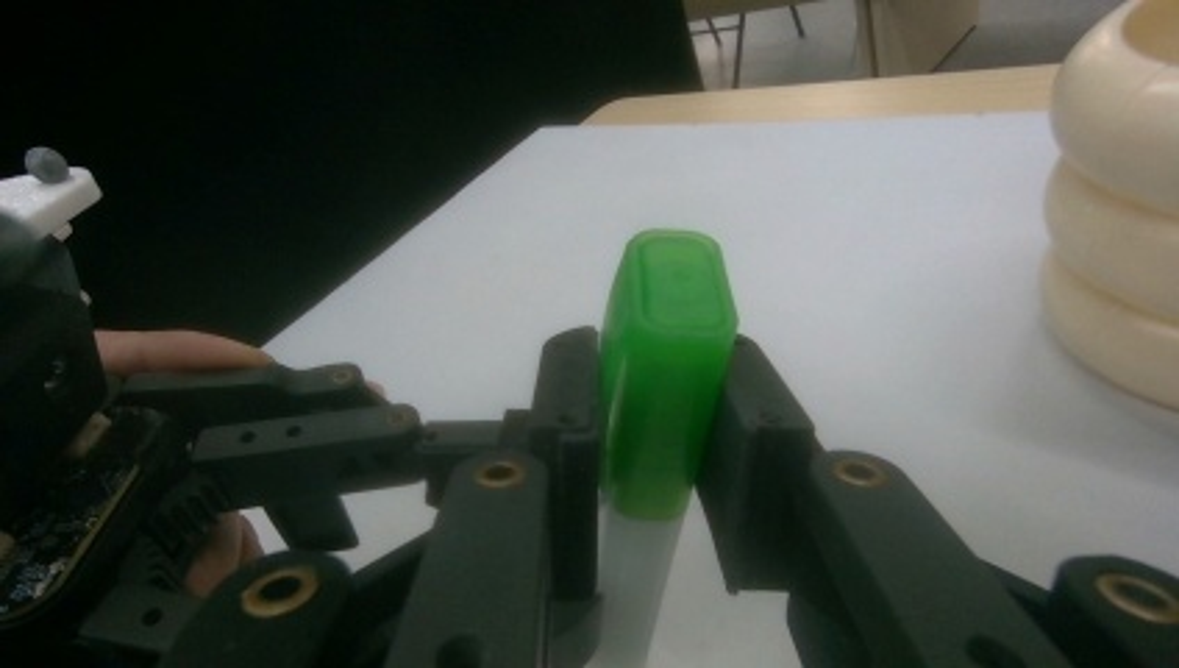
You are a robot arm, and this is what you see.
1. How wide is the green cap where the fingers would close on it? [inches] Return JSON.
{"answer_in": 0.6}
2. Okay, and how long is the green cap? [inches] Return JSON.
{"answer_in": 1.8}
